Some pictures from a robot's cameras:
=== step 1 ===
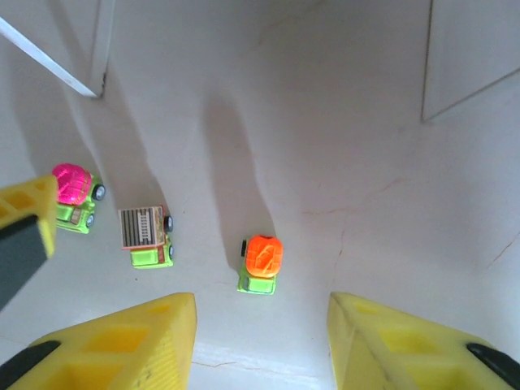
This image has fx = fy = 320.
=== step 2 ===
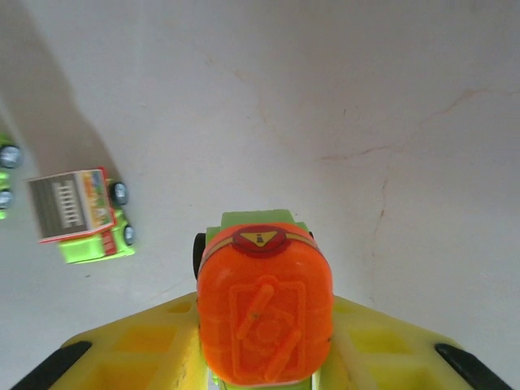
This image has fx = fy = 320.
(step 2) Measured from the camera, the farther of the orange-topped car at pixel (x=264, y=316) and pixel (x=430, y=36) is pixel (x=430, y=36).
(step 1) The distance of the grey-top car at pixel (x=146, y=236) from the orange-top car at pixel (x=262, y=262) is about eight centimetres.
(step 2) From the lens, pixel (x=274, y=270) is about six centimetres away.
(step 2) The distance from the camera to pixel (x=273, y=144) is seventeen centimetres.
